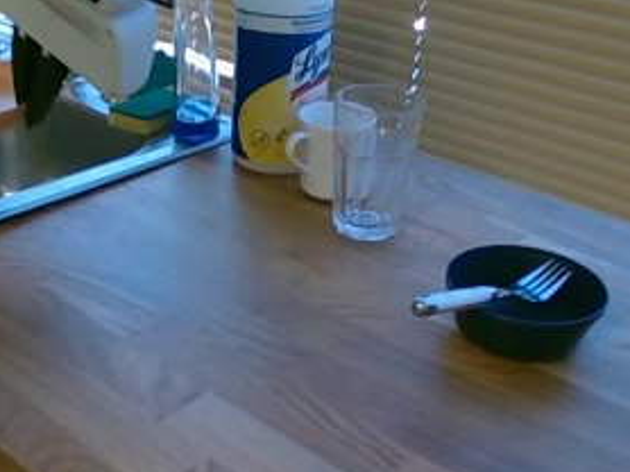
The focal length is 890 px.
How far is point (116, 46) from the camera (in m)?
0.651
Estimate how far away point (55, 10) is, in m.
0.683
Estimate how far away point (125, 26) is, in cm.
64.6
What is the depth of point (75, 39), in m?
0.684
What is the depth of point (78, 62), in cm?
69.5
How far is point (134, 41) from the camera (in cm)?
65.7
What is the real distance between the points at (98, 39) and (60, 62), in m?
0.071
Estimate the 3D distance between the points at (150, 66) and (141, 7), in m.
0.048
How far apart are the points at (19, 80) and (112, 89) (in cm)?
12.4
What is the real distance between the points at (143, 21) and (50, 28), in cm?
8.5
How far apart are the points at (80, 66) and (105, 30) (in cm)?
4.9
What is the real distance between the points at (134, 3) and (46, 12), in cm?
9.2
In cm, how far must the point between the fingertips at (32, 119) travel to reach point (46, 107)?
2.1
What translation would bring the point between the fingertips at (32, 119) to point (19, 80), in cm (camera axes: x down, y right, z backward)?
-2.6, -0.5, 3.3
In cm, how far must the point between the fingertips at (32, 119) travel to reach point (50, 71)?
7.4
